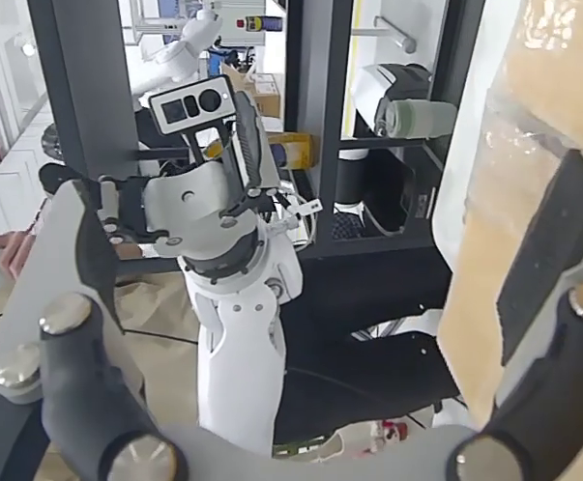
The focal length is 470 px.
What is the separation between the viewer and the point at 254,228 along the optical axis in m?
0.364

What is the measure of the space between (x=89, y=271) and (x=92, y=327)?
1.8cm

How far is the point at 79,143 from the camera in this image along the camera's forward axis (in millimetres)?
570

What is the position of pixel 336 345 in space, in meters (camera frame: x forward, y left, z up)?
(0.914, -0.082, -0.197)

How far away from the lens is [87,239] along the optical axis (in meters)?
0.101

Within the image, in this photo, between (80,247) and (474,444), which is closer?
(474,444)

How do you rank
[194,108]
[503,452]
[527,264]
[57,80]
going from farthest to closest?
[57,80] → [194,108] → [527,264] → [503,452]

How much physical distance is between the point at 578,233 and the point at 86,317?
8.2 cm

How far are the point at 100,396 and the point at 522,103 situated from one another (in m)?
0.129

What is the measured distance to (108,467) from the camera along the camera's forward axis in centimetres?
6.9

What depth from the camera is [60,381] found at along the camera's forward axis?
0.249 feet

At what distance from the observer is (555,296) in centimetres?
7.5

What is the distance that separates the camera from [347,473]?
0.067 m

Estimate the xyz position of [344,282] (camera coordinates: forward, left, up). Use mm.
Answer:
(909, -96, -88)

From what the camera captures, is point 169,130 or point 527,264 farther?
point 169,130

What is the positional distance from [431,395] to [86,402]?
0.948m

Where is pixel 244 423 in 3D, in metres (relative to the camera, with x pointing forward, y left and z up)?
(0.450, 0.040, -0.157)

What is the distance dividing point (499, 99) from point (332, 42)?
0.456m

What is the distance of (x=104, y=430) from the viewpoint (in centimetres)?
7.1

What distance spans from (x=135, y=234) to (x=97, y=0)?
461 millimetres

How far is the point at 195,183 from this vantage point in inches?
12.76

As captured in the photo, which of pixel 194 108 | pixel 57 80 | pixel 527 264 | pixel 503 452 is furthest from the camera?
pixel 57 80
